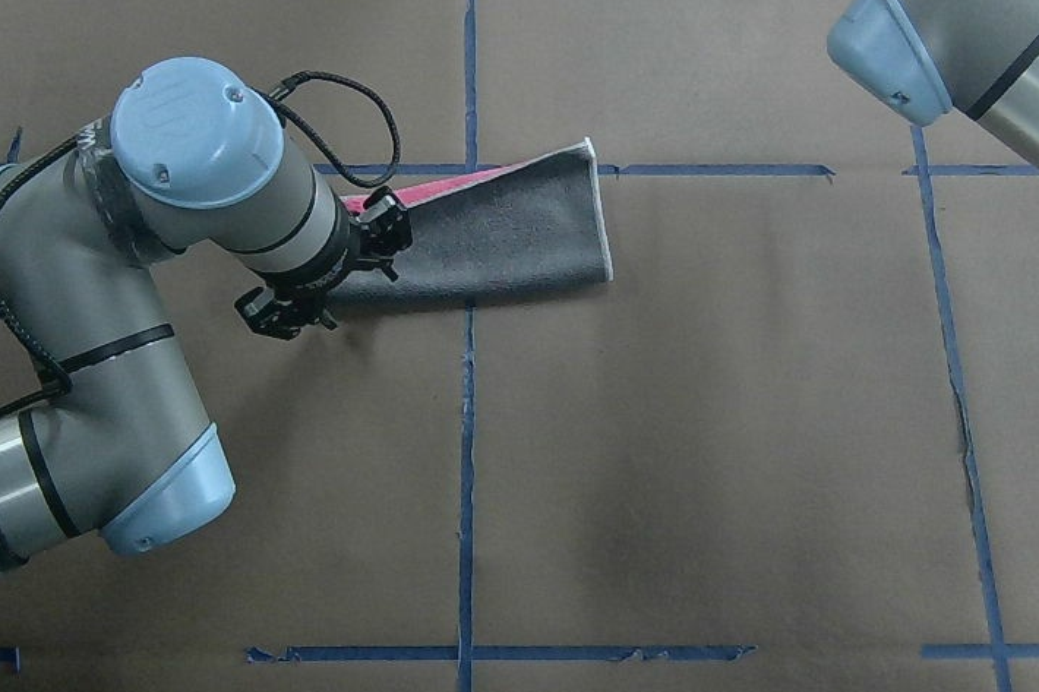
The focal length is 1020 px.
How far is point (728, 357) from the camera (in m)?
0.837
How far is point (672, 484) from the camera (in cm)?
80.0
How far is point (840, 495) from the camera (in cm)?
79.8
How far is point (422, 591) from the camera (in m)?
0.769
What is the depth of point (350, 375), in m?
0.830
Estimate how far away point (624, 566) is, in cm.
78.1
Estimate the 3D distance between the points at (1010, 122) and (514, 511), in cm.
44.9
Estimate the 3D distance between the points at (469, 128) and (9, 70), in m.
0.421
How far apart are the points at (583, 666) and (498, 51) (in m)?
0.534
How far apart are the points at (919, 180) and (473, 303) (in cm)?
40.6
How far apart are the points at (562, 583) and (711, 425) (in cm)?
17.3
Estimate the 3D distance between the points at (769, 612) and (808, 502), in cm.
9.1
